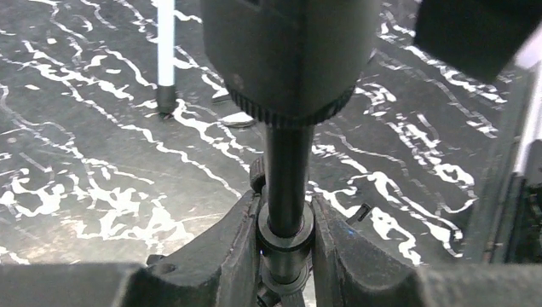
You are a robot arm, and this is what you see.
- How far from the camera would you say the spot at [183, 49] is? (in mm) Number only.
= 401
- please estimate depth for the spot at [416, 88]
(in mm) Number only.
= 448
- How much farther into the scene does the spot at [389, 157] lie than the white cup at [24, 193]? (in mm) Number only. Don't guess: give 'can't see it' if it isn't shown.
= can't see it
